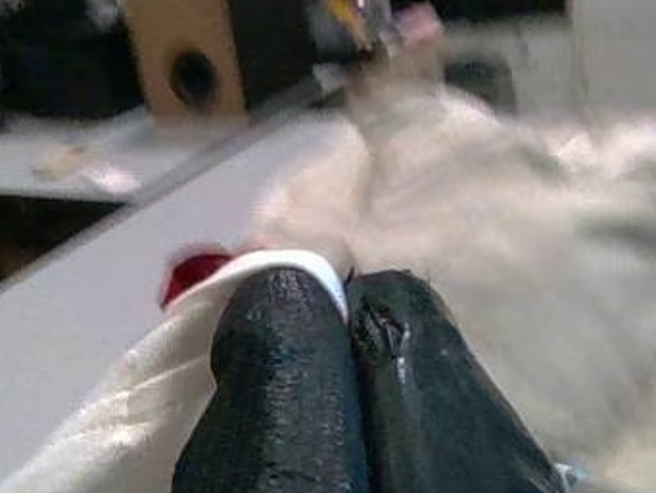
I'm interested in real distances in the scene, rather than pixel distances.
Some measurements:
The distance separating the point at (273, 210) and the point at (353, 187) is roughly 18.9 cm.
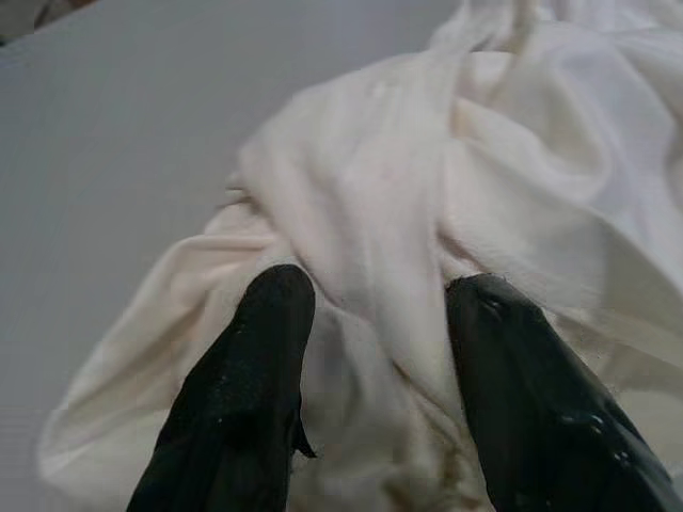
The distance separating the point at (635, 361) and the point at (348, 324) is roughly 6.5 cm.
